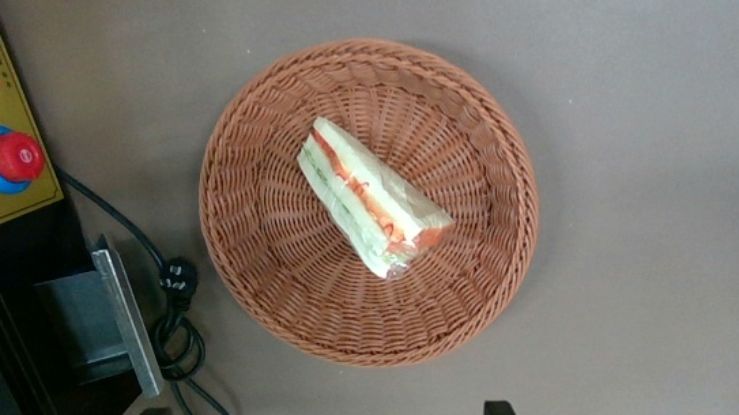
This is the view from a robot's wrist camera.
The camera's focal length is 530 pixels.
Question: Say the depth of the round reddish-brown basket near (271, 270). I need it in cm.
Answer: Roughly 51.1 centimeters.

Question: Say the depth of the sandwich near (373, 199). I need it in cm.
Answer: Roughly 39.7 centimeters.

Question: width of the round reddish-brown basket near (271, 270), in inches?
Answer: Roughly 11.4 inches.

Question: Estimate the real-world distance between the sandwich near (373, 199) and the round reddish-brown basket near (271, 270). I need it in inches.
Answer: Roughly 6.6 inches.

